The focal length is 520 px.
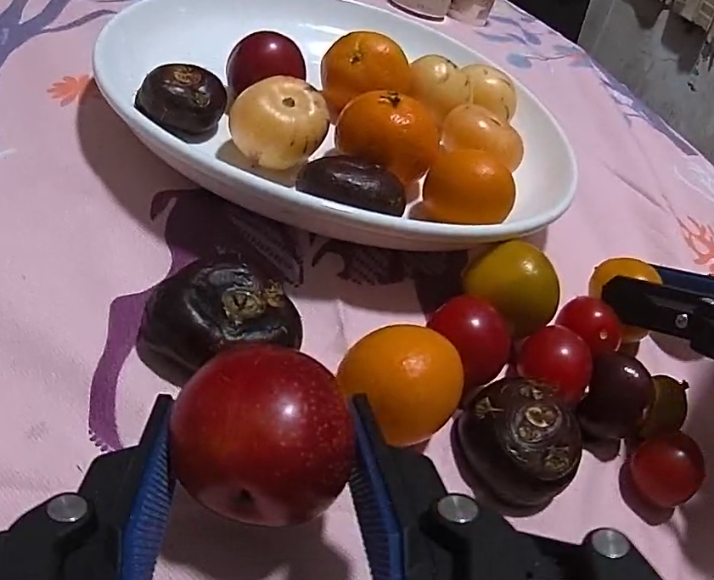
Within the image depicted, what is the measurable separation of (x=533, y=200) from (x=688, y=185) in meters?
0.272

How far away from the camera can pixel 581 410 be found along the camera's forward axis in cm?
17.8

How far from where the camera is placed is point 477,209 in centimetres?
19.7

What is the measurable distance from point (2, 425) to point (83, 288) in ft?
0.186

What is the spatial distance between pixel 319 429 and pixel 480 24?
56.8 centimetres

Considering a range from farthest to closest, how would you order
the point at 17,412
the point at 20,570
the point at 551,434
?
the point at 551,434 → the point at 17,412 → the point at 20,570

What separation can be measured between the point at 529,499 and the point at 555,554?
74 millimetres

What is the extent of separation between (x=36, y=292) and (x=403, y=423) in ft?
0.403

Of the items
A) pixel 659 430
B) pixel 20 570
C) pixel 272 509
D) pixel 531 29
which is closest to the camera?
pixel 20 570

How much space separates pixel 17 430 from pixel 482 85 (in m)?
0.288

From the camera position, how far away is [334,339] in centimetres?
17.5

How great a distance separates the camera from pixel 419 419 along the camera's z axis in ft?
0.455

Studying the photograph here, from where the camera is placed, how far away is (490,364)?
0.168m

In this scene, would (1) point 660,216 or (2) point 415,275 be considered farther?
(1) point 660,216

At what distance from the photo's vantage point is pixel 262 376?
0.332 feet

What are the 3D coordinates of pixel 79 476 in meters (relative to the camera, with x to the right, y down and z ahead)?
(-0.071, 0.050, 0.117)

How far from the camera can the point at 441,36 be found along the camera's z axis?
0.341 meters

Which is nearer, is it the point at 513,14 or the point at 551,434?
the point at 551,434

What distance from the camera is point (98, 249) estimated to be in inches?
6.68

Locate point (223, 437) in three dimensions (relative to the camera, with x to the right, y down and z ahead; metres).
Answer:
(-0.024, 0.028, 0.093)

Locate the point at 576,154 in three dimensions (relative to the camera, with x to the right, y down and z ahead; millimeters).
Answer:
(167, -97, 356)

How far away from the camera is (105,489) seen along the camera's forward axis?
0.259ft

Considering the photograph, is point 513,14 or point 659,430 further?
point 513,14
